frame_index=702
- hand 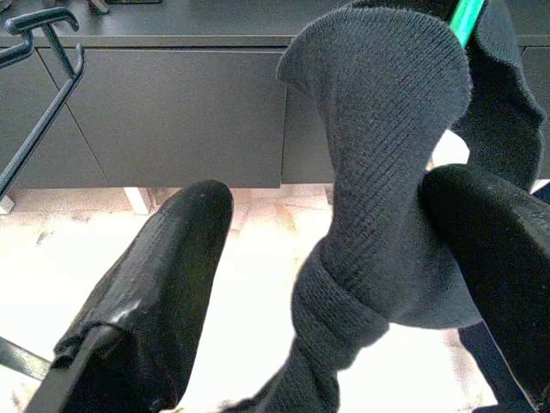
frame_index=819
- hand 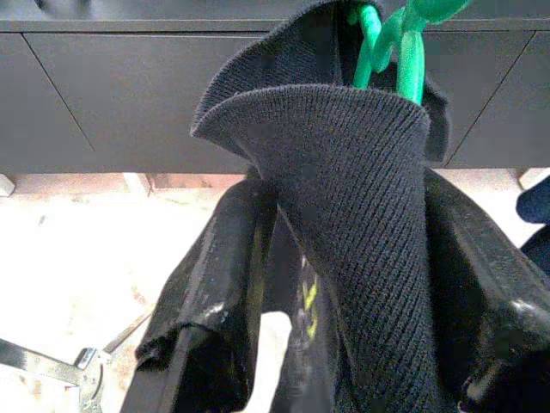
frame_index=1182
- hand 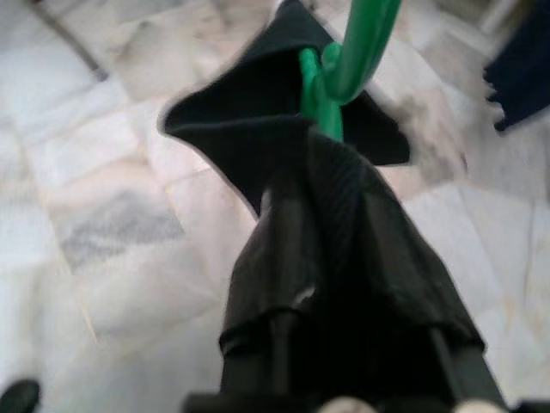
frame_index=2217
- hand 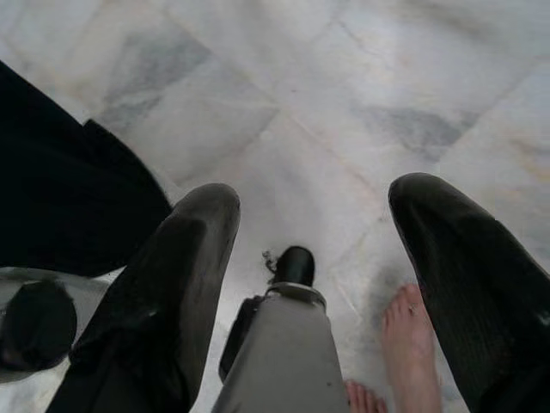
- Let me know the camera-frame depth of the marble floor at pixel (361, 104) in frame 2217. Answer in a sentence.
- The marble floor at pixel (361, 104) in frame 2217 sits 0.65 m from the camera.
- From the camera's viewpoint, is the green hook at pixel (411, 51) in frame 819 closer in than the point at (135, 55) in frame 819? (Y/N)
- Y.
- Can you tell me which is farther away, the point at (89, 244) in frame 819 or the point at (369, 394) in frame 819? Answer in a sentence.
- Measured from the camera, the farther of the point at (89, 244) in frame 819 and the point at (369, 394) in frame 819 is the point at (89, 244) in frame 819.
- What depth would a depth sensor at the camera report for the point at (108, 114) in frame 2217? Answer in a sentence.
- The distance between the camera and the point at (108, 114) in frame 2217 comes out to 0.71 m.
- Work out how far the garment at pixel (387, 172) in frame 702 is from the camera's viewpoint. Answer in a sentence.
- The range from the camera to the garment at pixel (387, 172) in frame 702 is 0.07 m.
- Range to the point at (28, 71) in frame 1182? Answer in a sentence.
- The range from the camera to the point at (28, 71) in frame 1182 is 0.92 m.
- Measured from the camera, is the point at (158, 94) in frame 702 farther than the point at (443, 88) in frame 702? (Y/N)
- Y.
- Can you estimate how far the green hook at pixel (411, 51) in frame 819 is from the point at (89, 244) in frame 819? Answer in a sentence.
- distance from the point at (89, 244) in frame 819 to the green hook at pixel (411, 51) in frame 819 is roughly 1.00 m
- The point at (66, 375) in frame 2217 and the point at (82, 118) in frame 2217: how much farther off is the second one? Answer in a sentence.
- Subtracting the depth of the point at (66, 375) in frame 2217 from that of the point at (82, 118) in frame 2217 gives 0.65 m.
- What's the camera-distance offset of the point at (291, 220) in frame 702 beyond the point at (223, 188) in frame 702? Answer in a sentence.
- The extra depth of the point at (291, 220) in frame 702 over the point at (223, 188) in frame 702 is 0.90 m.
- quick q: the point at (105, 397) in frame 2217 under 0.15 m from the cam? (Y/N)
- Y.
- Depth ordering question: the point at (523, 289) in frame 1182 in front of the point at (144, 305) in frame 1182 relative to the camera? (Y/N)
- N.
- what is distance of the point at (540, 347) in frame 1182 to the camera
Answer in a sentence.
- Seen from the camera, the point at (540, 347) in frame 1182 lies at a depth of 0.83 m.
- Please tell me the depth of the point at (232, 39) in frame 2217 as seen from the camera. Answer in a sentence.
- The distance between the camera and the point at (232, 39) in frame 2217 comes out to 0.68 m.
